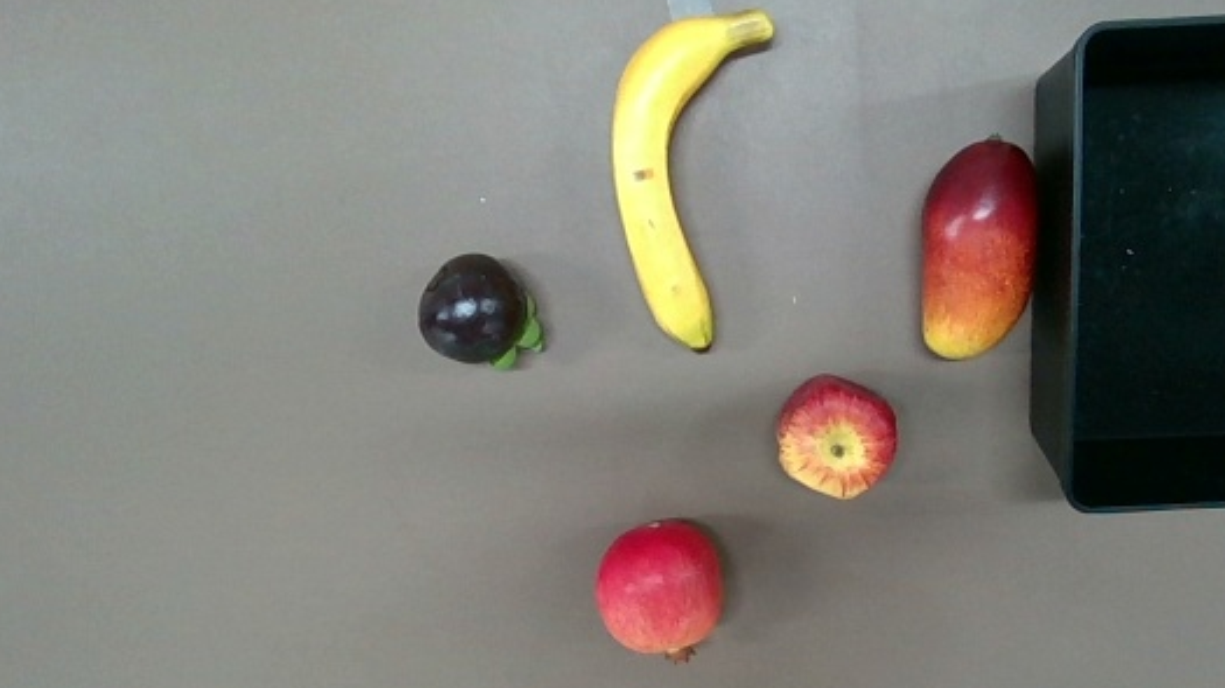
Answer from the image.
For someone standing across from the camera and looking straight back at it, is the banana to the right or left of the dark fruit at (474, 316)? Left.
If a tool sweeps the dark fruit at (474, 316) rightward in the camera image, does the dark fruit at (474, 316) get closer to the banana? Yes.
Treating the picture as a map oriented with north at the top, which is further south: the dark fruit at (474, 316) or the banana? The dark fruit.
